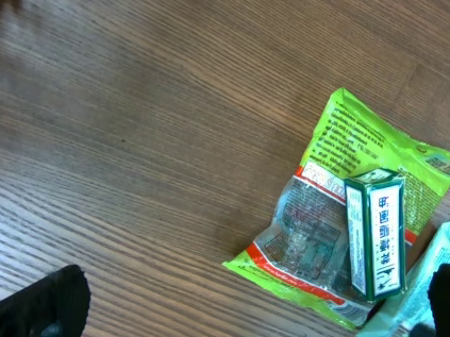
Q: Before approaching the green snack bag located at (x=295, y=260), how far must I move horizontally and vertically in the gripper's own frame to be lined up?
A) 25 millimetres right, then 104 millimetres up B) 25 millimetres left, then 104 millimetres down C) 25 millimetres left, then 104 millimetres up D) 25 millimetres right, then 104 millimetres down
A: D
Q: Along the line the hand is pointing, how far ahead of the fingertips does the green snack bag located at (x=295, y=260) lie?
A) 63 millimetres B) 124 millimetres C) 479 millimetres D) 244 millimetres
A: B
